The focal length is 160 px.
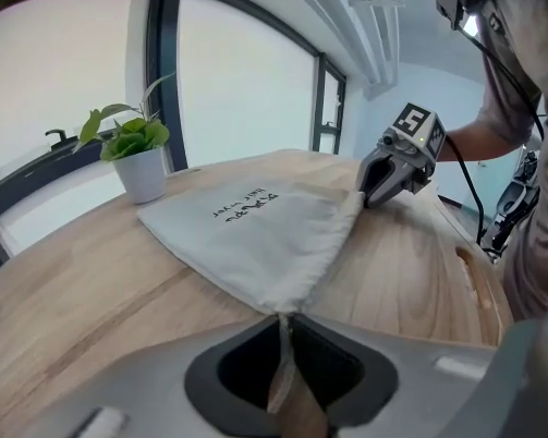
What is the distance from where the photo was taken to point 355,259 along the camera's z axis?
15.9cm

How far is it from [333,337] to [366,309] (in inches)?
2.37

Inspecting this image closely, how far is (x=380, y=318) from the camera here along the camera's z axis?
0.100 m

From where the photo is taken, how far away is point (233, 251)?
0.506 ft

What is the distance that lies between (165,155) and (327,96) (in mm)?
2126

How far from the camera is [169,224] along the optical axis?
0.194 meters

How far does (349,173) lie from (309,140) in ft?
5.329

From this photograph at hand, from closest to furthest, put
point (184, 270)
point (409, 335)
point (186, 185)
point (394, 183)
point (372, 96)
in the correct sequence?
point (409, 335), point (184, 270), point (394, 183), point (186, 185), point (372, 96)

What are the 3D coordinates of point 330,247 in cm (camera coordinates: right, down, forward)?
(5.7, 2.9, 15.7)

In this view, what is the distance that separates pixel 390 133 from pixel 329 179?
19.2cm

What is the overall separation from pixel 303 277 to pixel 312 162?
1.752ft

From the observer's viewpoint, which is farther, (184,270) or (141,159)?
(141,159)

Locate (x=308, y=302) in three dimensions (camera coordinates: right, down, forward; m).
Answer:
(0.028, 0.068, 0.122)

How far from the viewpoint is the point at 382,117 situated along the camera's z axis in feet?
8.258

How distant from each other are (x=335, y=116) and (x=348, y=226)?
107.88 inches

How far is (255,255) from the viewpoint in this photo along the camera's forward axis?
15.0 centimetres

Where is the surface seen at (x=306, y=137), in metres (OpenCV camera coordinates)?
(0.368, -0.947, 1.799)

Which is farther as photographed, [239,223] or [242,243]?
[239,223]

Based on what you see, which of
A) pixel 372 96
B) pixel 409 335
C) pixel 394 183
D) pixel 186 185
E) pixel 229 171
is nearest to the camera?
pixel 409 335

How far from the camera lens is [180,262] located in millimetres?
152

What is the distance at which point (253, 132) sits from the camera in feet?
3.776

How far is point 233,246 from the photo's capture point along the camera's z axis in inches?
6.21

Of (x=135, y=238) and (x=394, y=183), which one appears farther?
(x=394, y=183)
